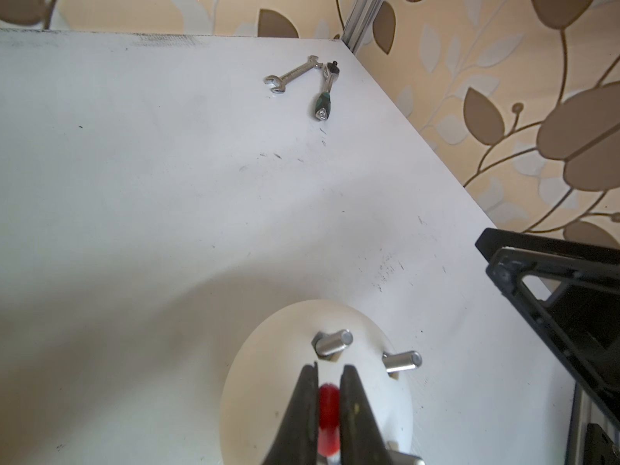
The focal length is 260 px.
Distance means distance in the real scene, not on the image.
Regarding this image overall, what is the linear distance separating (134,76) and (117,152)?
10.5 centimetres

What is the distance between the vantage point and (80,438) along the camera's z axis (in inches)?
6.74

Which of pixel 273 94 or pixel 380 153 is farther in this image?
pixel 380 153

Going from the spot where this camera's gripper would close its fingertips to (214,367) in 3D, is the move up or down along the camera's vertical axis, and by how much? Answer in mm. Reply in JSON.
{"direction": "down", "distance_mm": 50}

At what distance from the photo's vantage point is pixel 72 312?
0.20 m

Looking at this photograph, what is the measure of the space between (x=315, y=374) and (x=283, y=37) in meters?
0.57

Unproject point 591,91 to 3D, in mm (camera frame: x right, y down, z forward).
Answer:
(424, -200, 357)

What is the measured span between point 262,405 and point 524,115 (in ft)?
1.86

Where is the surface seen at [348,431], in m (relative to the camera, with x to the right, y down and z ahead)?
(0.010, 0.047, 0.065)

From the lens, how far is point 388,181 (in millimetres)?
398

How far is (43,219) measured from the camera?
0.711 ft

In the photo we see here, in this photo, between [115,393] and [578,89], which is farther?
[578,89]

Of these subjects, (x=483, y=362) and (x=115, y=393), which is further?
(x=483, y=362)

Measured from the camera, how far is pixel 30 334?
7.28 inches

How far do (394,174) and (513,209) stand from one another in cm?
28.4

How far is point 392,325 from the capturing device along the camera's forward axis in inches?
11.23

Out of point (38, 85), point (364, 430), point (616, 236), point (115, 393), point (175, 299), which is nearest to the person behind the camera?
point (364, 430)

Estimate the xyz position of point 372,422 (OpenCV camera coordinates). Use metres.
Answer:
(0.016, 0.046, 0.067)

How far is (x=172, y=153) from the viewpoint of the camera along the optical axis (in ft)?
0.93

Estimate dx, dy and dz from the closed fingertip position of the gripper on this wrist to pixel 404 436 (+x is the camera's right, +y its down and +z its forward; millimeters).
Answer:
(41, 48, 35)

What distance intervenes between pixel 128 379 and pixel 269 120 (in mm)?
302

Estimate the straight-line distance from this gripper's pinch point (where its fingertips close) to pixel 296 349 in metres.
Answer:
0.05

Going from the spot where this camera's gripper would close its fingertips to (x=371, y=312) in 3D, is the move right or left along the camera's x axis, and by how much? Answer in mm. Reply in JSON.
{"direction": "right", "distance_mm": 62}

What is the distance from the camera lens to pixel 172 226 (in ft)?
0.82

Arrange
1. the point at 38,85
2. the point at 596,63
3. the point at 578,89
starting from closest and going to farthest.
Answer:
the point at 38,85 < the point at 596,63 < the point at 578,89

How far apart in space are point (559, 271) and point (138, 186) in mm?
314

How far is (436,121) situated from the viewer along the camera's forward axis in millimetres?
538
